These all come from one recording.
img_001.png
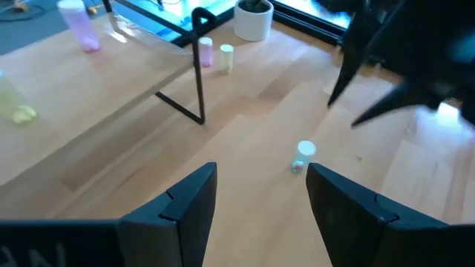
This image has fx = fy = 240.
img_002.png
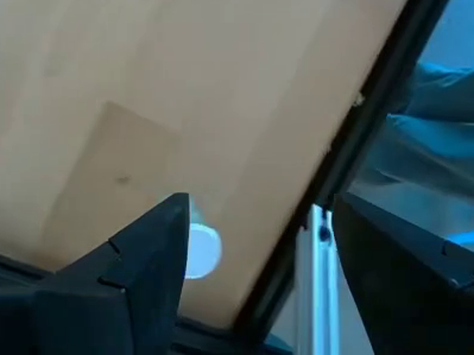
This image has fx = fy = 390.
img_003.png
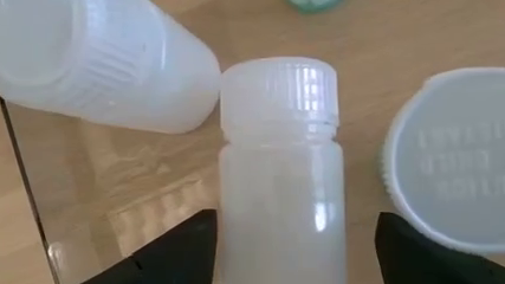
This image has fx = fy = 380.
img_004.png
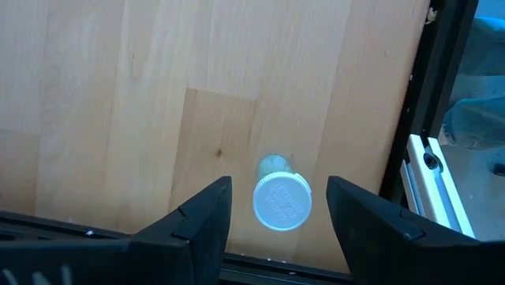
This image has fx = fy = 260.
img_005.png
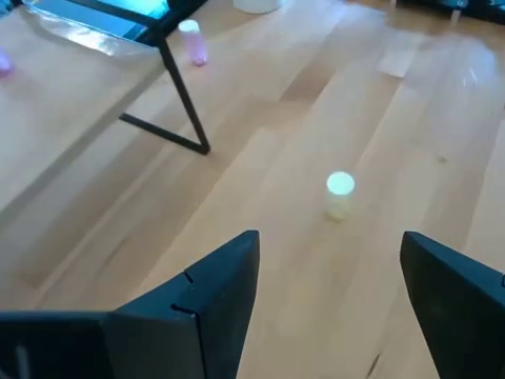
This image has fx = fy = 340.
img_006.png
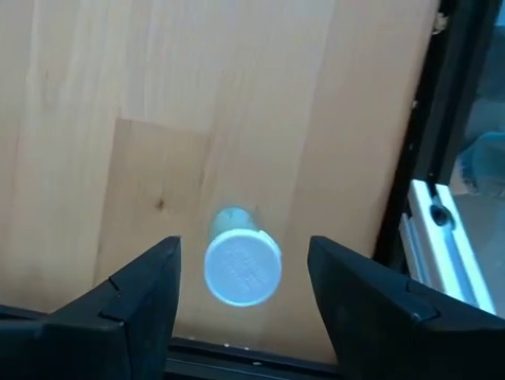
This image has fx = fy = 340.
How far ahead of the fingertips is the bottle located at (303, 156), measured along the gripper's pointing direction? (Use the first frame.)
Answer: 9.1 inches.
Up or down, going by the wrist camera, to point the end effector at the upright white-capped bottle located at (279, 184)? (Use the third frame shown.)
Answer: Up.
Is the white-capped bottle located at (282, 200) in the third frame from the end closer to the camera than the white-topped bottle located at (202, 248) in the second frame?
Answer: Yes.
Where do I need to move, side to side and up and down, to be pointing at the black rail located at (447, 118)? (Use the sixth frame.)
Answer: 4.3 inches to the right / 1.3 inches up.
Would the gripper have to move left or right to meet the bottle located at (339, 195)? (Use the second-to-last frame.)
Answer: Right.
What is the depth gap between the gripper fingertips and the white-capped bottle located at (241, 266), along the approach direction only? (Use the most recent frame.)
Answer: 0.3 inches.
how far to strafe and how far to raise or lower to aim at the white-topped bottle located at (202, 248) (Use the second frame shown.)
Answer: 0.8 inches to the left / 2.3 inches down.
